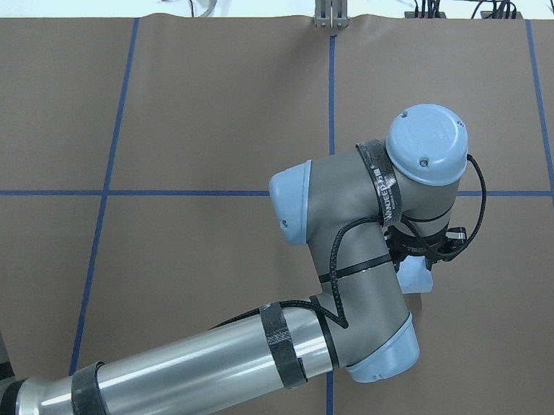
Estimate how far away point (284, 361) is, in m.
0.456
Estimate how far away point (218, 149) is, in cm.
93.2
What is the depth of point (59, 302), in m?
0.822
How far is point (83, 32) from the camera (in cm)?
102.4
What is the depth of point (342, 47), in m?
1.017
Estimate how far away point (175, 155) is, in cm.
92.6
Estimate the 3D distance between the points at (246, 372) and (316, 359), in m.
0.064
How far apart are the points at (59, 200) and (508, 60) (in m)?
0.892
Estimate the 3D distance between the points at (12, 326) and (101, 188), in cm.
26.8
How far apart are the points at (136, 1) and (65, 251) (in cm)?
68.5
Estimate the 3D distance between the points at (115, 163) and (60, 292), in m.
0.250
